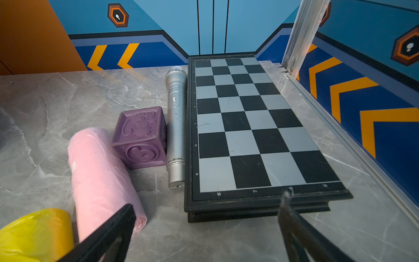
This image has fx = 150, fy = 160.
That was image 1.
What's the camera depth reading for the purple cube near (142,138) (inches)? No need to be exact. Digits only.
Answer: 7
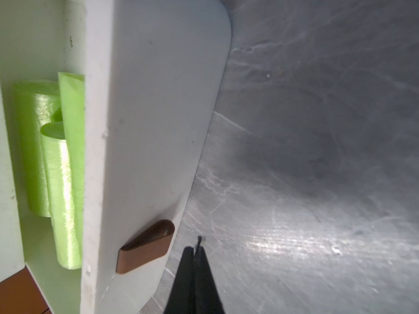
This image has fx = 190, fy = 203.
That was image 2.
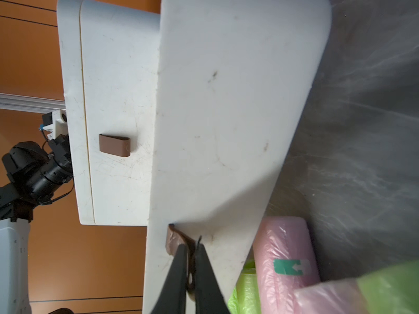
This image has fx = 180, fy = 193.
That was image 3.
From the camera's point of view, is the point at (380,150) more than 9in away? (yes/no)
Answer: No
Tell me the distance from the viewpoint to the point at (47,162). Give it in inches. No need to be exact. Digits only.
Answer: 14
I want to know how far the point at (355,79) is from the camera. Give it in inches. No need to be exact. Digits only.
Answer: 6
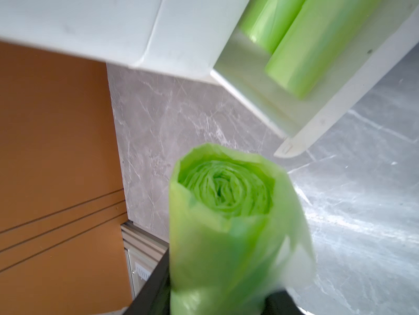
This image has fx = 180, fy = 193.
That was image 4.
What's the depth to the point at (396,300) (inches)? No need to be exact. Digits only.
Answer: 7
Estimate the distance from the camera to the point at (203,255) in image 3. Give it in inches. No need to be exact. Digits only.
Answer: 3
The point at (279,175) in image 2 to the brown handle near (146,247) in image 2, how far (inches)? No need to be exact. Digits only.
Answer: 3
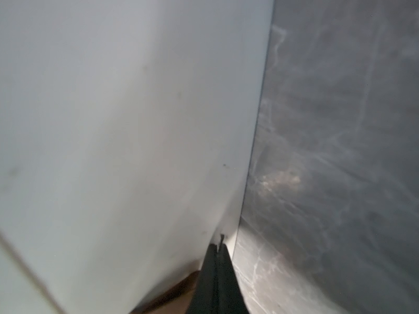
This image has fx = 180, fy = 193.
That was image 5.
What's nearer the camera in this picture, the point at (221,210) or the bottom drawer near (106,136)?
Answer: bottom drawer near (106,136)
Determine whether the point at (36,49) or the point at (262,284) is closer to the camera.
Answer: point at (36,49)
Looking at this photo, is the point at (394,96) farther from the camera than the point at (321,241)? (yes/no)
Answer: No
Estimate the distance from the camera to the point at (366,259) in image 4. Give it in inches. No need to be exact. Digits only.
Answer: 7
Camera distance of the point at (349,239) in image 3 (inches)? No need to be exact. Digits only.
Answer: 6
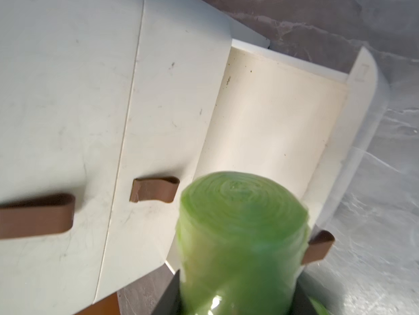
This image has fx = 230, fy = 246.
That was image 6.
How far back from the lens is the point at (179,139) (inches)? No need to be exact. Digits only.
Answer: 7
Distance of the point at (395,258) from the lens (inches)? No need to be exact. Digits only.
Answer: 7
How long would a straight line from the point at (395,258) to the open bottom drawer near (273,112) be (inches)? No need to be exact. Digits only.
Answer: 6
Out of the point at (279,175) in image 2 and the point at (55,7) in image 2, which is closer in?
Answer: point at (279,175) in image 2
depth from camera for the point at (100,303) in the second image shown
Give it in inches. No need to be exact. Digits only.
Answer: 4
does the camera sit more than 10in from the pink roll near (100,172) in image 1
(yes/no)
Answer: No
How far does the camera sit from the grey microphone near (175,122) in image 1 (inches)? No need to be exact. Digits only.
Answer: 8
